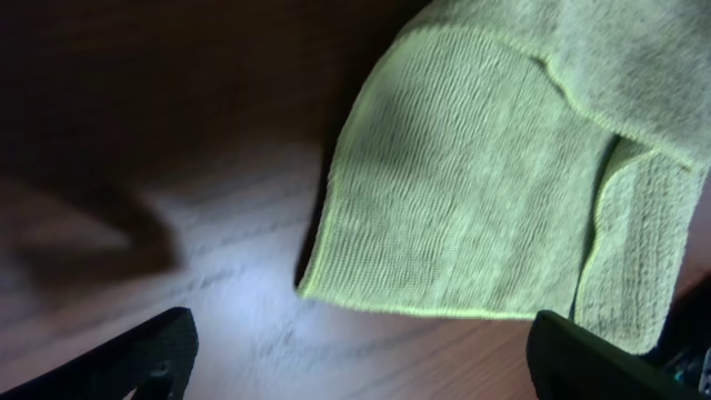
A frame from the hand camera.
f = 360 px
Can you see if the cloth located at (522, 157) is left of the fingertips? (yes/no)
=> no
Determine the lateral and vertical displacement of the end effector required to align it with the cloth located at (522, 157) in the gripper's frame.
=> You'd move 7.1 centimetres to the right and 2.2 centimetres up.
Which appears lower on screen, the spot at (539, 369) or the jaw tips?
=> The spot at (539, 369) is lower in the photo.
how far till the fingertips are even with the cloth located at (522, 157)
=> About 7.5 centimetres, forward only.
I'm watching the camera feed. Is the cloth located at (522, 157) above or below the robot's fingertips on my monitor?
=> The cloth located at (522, 157) appears above the robot's fingertips in the picture.
